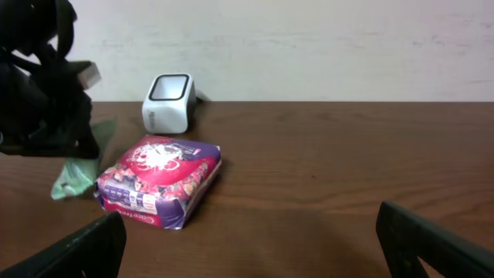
**Question:** How far away along the pointing direction is the pink-and-purple packet from the gripper fingertips? Answer in millimeters. Digits only.
**Answer:** 160

**Question:** The pink-and-purple packet on the left side of the tool? True or false?
**Answer:** true

